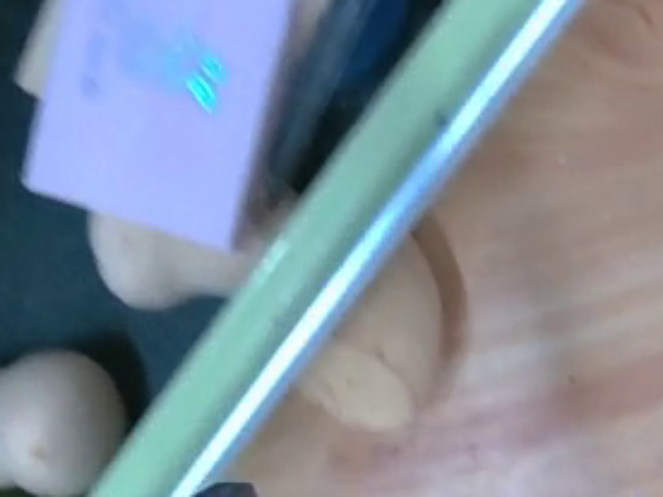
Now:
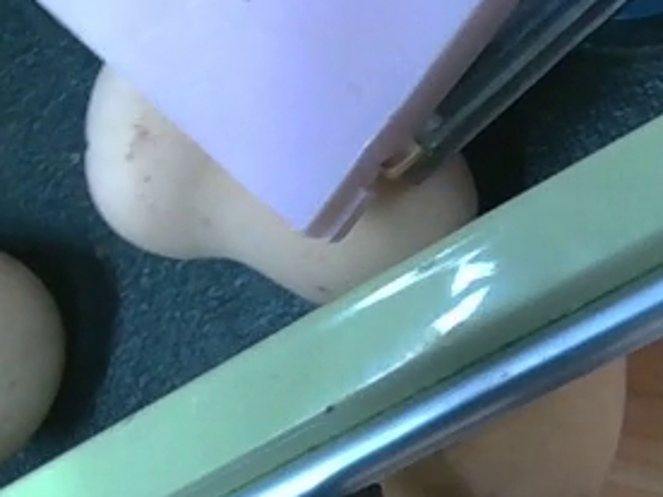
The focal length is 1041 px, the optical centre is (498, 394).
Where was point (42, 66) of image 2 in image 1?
[42, 244]
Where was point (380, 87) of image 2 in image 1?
[234, 167]
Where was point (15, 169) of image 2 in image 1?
[48, 308]
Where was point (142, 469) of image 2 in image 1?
[197, 388]
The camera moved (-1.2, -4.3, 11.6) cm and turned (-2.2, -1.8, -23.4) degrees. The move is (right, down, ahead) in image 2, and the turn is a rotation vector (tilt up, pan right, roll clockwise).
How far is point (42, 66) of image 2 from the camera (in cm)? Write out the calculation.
Match in image 1: (42, 244)
Lens distortion: small
Corrected for the turn = (42, 244) rotated by (2.2, 1.8, 23.4) degrees = (180, 44)
Shift in x = 180 − 42 = 138 px
Pixels from centre = 180 − 498 = -318 px
Depth = (focal length × move right − pixels from centre × move ahead) ÷ shift = (1041 × (-1.2) − (-318) × 11.6) ÷ 138 = (-1249.2 − (-3688.8)) ÷ 138 = 2439.6 ÷ 138 = 17.7 cm
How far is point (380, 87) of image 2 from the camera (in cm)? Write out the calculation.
Match in image 1: (234, 167)
Lens distortion: small
Corrected for the turn = (234, 167) rotated by (2.2, 1.8, 23.4) degrees = (385, 47)
Shift in y = 47 − 87 = -40 px
Pixels from centre = 47 − 394 = -347 px
Depth = (focal length × move down − pixels from centre × move ahead) ÷ shift = (1041 × (-4.3) − (-347) × 11.6) ÷ (-40) = (-4476.3 − (-4025.2)) ÷ (-40) = -451.1 ÷ (-40) = 11.3 cm
